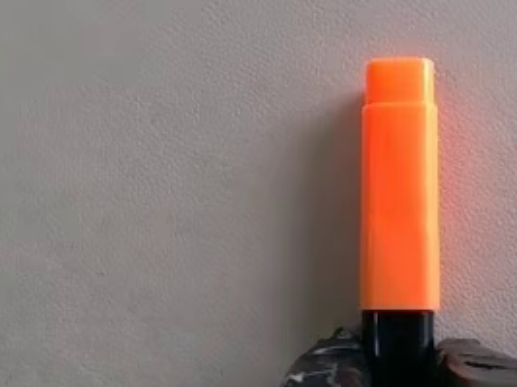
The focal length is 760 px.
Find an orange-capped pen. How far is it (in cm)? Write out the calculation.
Position in the image: (399, 184)
Edge pixels: (399, 57), (399, 310)
Apparent size = 310 - 57 = 253 px
Real size ≈ 3.2 cm
Distance from the camera = focal length * real size / apparent size = 760 * 3.2 / 253 = 9.6 cm
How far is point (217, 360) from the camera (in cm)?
9.9
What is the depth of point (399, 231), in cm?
9.7
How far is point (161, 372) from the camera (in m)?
0.099
